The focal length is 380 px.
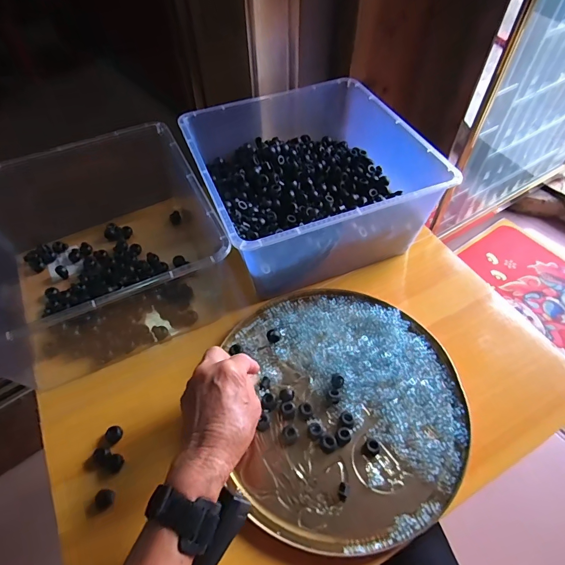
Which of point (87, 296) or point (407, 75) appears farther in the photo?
point (407, 75)

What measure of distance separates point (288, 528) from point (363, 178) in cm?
48.3

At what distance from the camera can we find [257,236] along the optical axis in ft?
1.73

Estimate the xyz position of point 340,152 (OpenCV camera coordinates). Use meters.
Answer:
(0.095, -0.214, 0.631)

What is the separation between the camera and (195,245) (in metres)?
0.60

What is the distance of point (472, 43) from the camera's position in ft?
2.15

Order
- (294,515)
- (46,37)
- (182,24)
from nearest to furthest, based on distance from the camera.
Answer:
1. (294,515)
2. (182,24)
3. (46,37)

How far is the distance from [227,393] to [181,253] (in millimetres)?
302

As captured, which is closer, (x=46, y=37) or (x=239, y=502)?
(x=239, y=502)

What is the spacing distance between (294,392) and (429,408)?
15.5cm

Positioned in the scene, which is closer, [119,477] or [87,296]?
[119,477]

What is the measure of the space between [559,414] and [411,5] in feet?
2.08

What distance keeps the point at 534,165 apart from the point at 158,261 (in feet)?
3.86

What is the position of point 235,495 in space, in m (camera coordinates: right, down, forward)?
(-0.042, 0.192, 0.345)

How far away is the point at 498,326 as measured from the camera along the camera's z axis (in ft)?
1.65

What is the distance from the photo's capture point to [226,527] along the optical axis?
0.34 metres

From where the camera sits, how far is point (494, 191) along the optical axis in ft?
3.74

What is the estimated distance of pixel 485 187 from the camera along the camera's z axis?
106.8 cm

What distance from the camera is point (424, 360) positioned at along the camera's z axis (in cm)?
46.9

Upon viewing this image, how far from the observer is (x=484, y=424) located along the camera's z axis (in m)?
0.46

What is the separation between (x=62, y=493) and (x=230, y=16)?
0.66 m

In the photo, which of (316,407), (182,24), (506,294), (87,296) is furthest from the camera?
(506,294)

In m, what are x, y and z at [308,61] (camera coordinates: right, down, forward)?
(0.047, -0.396, 0.685)
